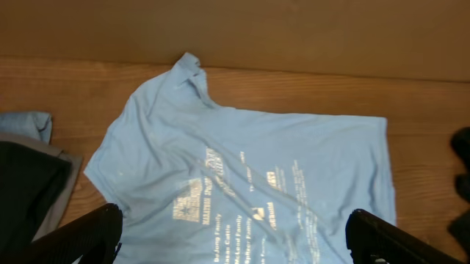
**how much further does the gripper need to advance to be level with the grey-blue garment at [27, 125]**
around 27.2 cm

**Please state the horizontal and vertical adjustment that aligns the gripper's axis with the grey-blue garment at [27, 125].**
left: 33.4 cm; down: 8.4 cm

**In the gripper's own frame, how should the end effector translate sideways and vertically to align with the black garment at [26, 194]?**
left: 28.0 cm; down: 14.2 cm

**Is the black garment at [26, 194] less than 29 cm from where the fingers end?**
no

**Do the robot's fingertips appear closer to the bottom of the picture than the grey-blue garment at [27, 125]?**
yes

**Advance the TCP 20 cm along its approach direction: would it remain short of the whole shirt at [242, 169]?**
yes

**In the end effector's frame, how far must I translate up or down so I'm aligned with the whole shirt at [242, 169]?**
down: 21.3 cm

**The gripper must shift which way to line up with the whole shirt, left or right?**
right

